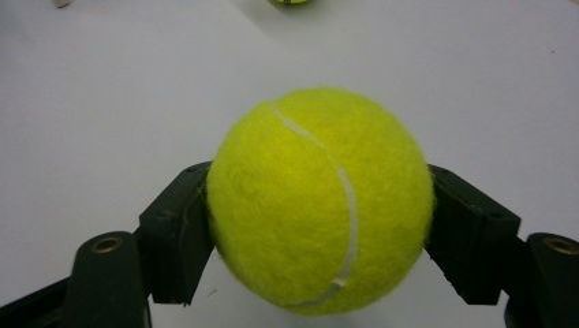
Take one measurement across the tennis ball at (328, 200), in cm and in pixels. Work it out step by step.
Actual size ≈ 5.9 cm
Edge pixels: (210, 212), (431, 190)
Size in the image = sqrt((431 - 210)^2 + (212 - 190)^2) = 222 px
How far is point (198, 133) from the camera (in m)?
0.204
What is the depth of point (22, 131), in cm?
20.1
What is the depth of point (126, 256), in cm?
6.1
